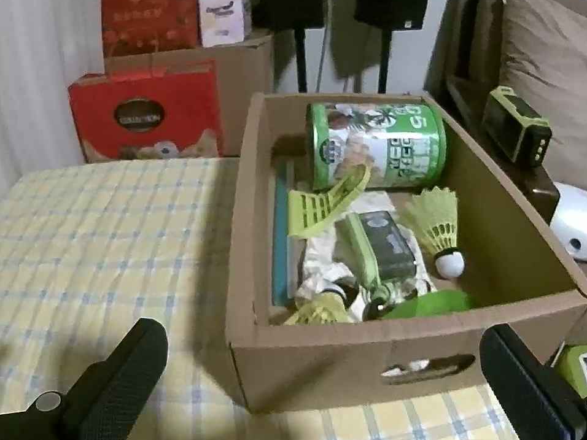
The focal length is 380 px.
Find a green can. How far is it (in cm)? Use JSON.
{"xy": [377, 143], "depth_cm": 38.6}
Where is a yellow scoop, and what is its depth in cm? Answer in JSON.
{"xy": [328, 198], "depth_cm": 40.2}
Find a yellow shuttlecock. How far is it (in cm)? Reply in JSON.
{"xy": [438, 216], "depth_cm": 34.6}
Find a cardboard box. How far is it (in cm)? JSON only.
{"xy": [334, 370], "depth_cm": 20.1}
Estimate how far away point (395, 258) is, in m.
0.295
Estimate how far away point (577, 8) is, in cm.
79.1
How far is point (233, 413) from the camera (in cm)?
22.8
